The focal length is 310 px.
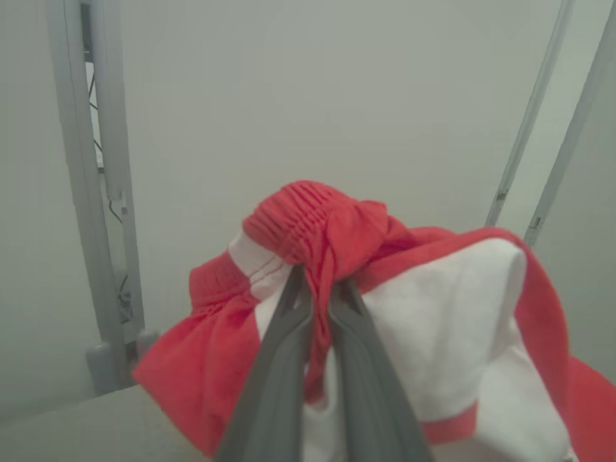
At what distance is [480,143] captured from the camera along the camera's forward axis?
81.7 centimetres

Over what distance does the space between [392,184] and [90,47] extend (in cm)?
58.0

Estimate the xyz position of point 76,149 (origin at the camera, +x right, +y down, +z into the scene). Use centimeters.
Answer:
(-30.1, -10.6, 42.2)

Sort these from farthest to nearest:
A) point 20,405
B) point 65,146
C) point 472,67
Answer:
point 472,67
point 20,405
point 65,146

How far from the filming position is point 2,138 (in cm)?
37.3

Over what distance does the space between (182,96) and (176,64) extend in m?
0.041

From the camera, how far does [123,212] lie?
481 mm

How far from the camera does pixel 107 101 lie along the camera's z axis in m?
0.419

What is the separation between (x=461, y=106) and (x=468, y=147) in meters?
0.118

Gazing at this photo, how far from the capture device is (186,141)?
48.6 cm

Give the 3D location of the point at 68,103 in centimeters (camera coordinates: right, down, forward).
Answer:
(-29.4, -15.7, 39.9)

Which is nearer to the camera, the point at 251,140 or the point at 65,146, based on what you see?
the point at 65,146

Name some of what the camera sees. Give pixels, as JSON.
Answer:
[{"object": "garment", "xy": [326, 231]}]

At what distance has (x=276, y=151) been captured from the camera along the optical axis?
564mm

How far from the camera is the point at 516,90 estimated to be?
80.8 cm

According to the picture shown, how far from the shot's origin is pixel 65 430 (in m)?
0.256

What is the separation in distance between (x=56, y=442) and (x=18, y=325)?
0.303 m

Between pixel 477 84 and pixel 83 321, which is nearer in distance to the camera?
pixel 83 321
